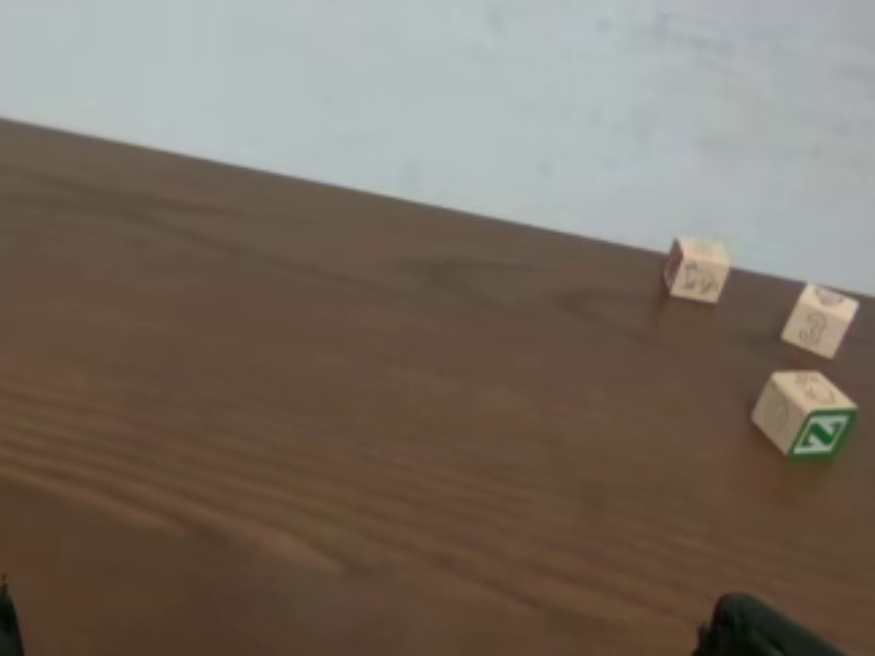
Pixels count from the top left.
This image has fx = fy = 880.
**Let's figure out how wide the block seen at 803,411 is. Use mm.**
44

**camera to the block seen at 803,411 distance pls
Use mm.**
415

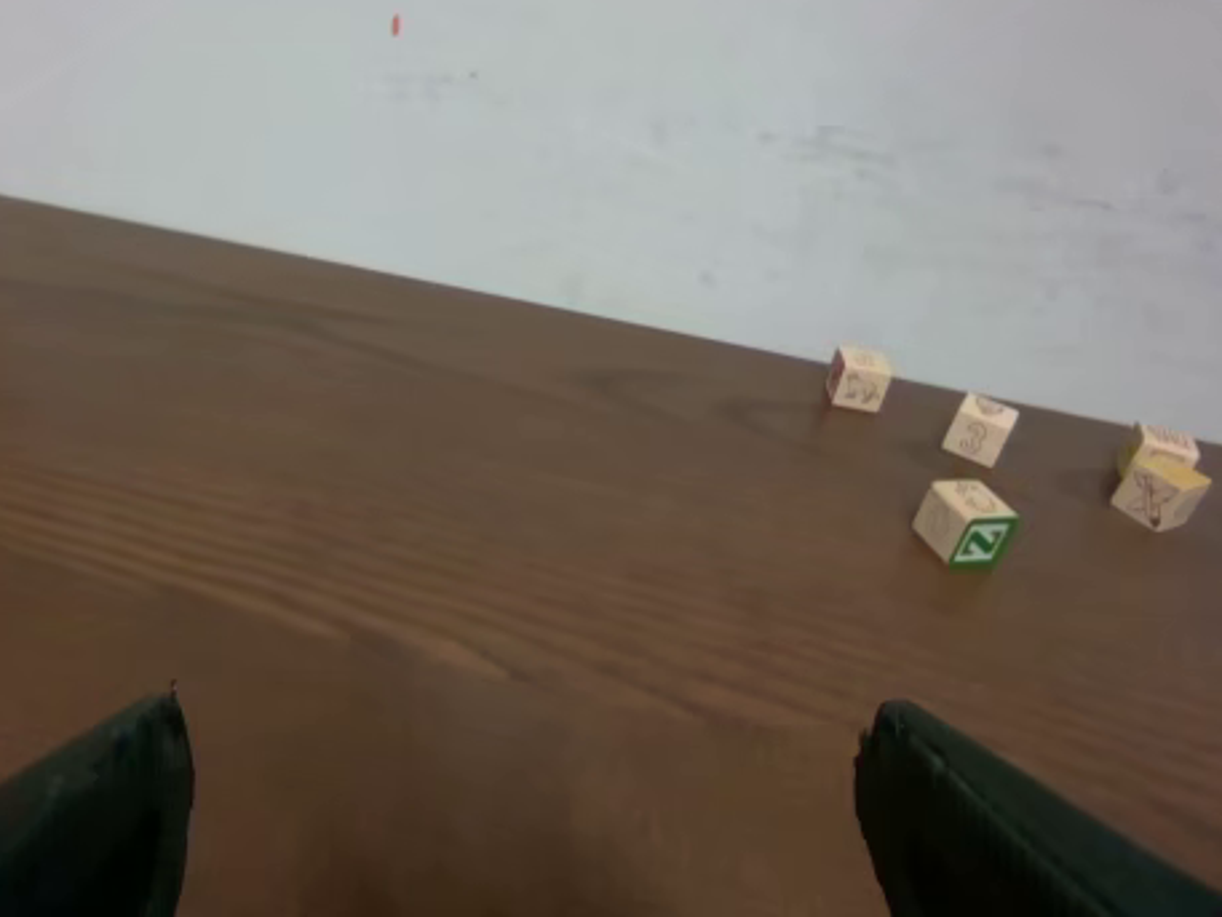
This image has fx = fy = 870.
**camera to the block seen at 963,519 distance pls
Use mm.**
415

